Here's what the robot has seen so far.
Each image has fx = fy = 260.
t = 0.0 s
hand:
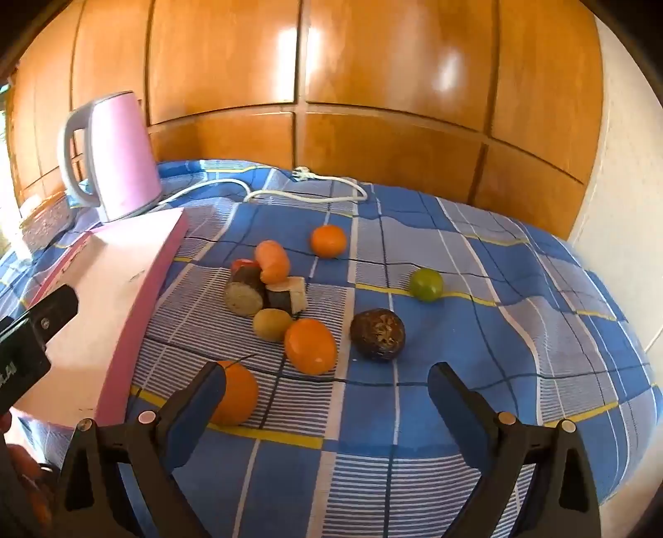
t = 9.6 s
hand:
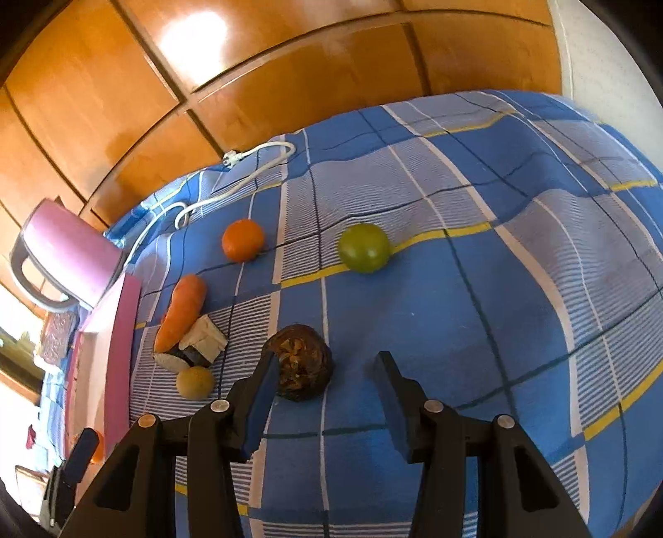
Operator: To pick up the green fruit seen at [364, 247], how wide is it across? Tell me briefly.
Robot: Around 3.3 cm, I'd say.
